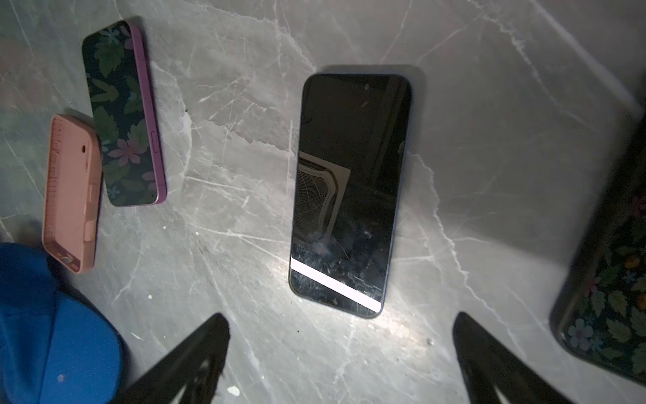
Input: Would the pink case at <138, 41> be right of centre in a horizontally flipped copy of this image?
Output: Yes
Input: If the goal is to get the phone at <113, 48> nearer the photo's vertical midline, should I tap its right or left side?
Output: Left
